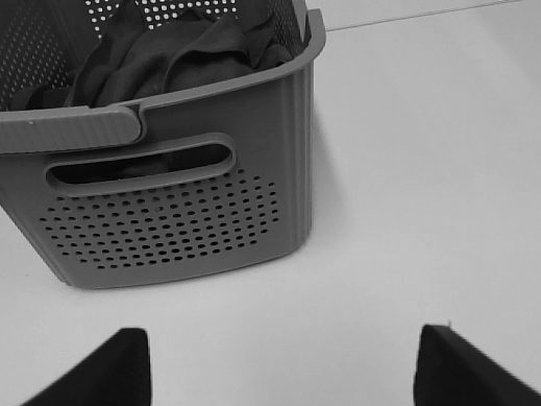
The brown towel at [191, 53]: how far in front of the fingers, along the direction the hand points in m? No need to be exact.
0.34 m.

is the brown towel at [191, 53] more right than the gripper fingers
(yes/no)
No.

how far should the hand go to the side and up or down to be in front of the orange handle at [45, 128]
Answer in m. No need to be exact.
0.13 m to the left and 0.02 m up.

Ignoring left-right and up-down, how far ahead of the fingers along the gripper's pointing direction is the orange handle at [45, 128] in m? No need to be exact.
0.19 m.

